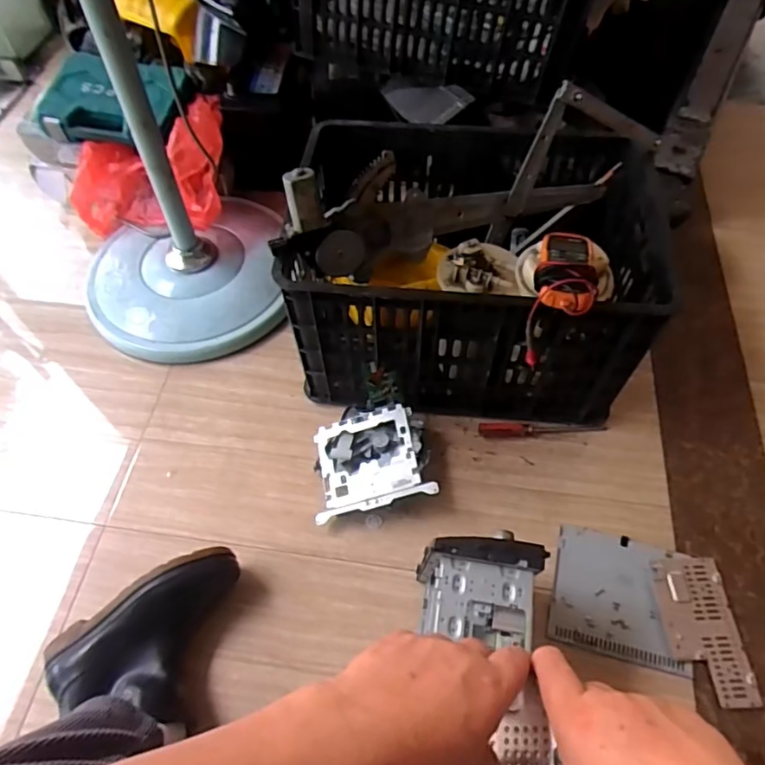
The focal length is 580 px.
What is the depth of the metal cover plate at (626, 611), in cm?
77.0
